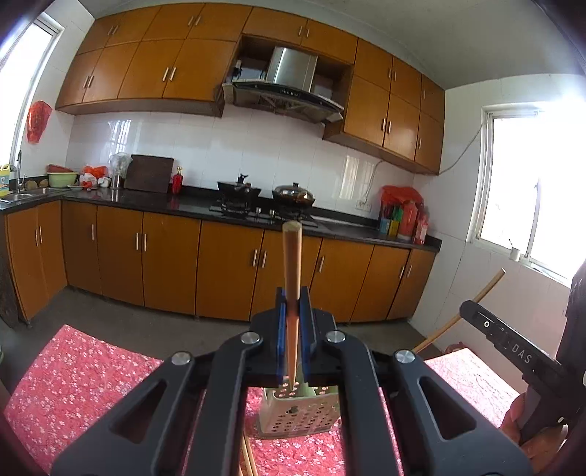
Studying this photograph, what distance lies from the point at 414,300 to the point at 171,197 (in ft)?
7.42

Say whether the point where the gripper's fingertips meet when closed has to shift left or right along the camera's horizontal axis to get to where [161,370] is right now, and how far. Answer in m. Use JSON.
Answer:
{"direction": "left", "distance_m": 0.043}

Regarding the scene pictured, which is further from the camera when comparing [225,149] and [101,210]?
[225,149]

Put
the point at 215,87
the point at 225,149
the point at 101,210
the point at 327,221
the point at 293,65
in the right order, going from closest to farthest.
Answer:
the point at 101,210, the point at 215,87, the point at 293,65, the point at 225,149, the point at 327,221

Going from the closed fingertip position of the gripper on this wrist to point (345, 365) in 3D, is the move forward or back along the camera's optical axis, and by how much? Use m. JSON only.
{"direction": "back", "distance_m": 0.068}

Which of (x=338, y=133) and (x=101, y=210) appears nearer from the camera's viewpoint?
(x=101, y=210)

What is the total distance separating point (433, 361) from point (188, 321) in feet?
4.77

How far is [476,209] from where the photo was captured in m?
1.40

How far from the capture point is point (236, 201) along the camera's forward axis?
4.873ft

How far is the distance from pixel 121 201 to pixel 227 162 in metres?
0.90

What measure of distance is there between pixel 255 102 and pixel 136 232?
4.114 feet

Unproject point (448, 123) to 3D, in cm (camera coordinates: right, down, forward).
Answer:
(155.9, -115.6, 162.1)

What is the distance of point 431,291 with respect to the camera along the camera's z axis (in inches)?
68.79

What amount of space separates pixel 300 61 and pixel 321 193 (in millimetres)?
1150

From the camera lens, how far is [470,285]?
4.475ft

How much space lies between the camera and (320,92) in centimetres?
172.1

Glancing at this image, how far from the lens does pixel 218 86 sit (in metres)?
1.20

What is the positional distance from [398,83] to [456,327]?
84.86 inches

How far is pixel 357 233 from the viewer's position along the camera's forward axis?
1633mm

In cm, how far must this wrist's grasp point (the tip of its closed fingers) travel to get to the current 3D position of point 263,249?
125.1

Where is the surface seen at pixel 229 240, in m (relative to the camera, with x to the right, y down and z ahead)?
(-0.372, 0.008, 1.303)

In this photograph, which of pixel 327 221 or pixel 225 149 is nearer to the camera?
pixel 225 149

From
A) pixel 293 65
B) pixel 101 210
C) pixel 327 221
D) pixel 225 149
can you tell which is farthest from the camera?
pixel 327 221

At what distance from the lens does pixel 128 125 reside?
54.67 inches

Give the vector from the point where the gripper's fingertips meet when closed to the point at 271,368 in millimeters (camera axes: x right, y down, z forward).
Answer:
(-6, 8, -65)

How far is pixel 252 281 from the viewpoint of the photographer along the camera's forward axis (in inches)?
55.67

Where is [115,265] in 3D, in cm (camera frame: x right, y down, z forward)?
(-117.3, 17.7, 115.5)
